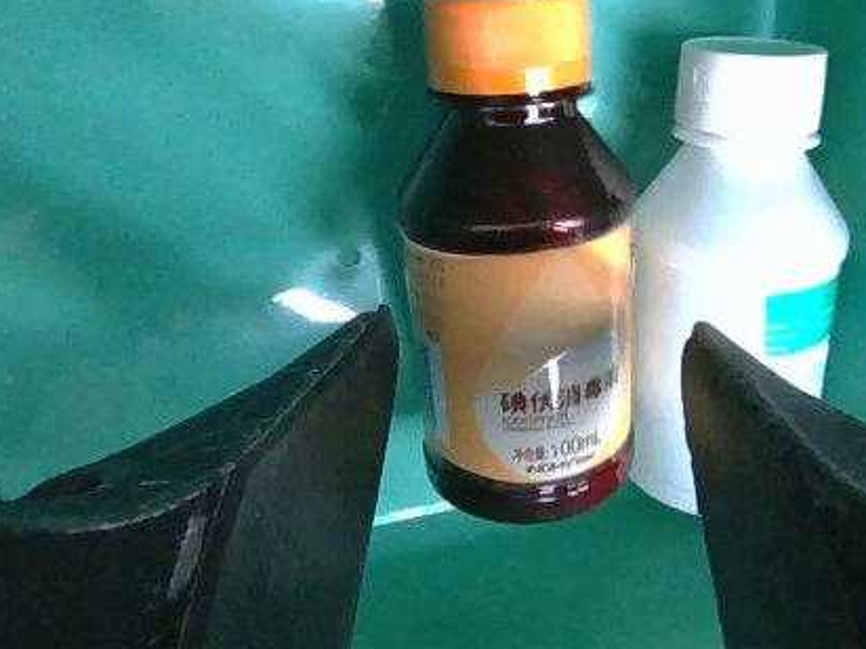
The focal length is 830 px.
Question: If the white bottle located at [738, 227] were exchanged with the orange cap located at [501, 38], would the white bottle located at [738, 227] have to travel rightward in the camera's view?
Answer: no

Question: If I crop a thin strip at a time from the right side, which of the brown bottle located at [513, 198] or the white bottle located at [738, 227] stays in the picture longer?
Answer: the brown bottle

